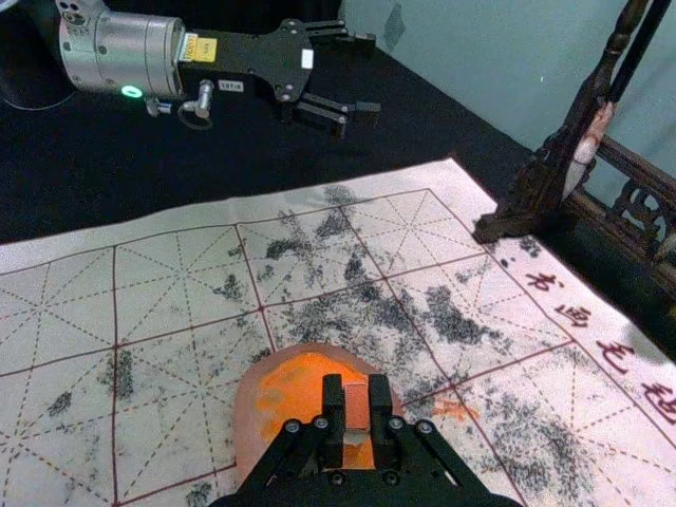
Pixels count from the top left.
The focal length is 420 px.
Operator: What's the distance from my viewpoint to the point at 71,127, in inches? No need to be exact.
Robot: 19
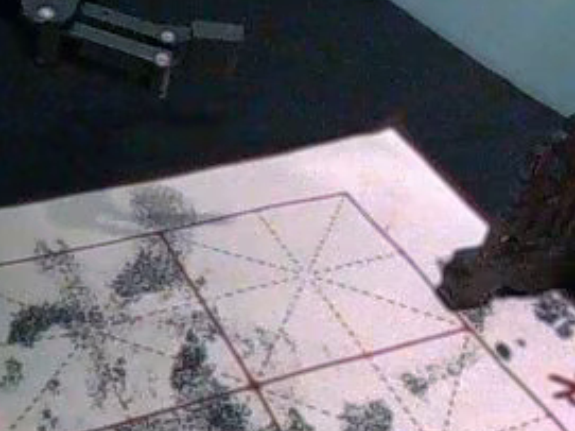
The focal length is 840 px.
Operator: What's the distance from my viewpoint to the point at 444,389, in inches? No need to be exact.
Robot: 13
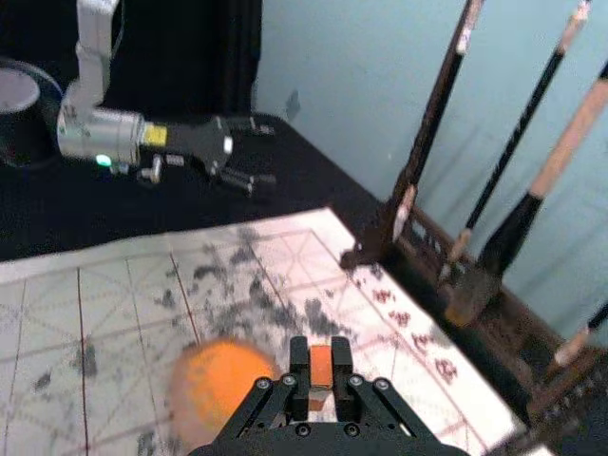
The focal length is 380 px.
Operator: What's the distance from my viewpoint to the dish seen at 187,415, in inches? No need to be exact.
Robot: 11
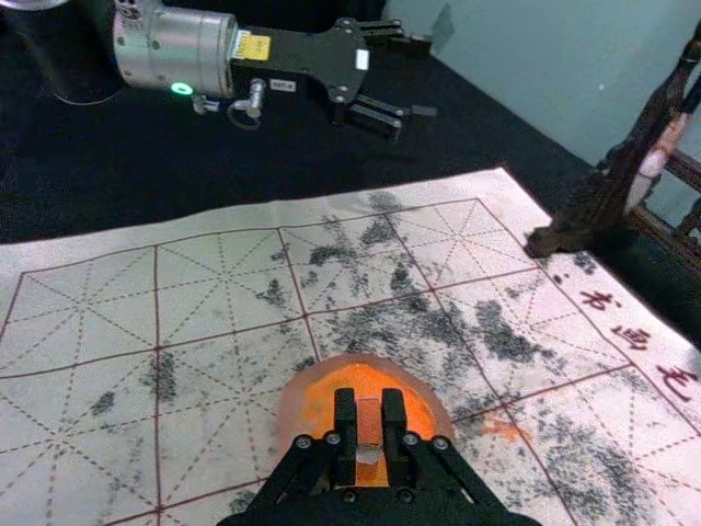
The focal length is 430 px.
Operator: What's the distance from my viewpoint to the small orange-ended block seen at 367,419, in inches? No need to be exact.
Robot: 6
